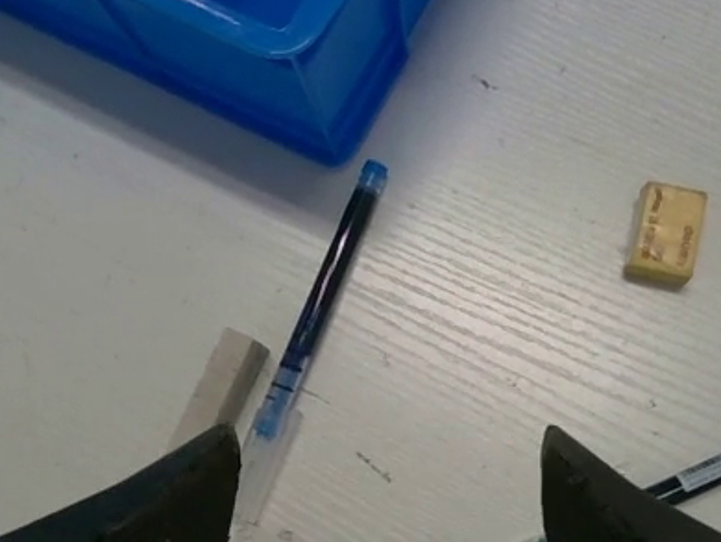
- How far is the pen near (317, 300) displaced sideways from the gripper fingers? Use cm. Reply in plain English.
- In the left-right direction, the pen near (317, 300) is displaced from the claw by 3.2 centimeters to the left.
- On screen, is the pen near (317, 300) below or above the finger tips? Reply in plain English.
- The pen near (317, 300) appears above the finger tips in the 2D image.
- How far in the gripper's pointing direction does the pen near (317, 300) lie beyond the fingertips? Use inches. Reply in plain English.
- Looking down the gripper's axis, the fingertips are behind the pen near (317, 300) by 4.1 inches.
